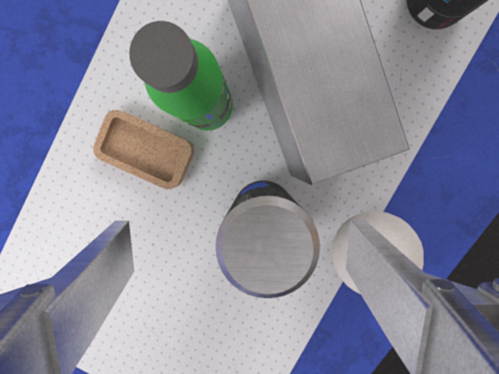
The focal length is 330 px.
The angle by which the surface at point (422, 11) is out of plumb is 0°.
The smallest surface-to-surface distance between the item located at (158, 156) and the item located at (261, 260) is 5.0 centimeters.
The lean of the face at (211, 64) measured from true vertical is 20°.
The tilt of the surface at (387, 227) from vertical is 40°.
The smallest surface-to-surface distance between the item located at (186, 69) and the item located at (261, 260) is 5.6 centimeters.
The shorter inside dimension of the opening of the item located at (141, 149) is 3.4 centimeters.
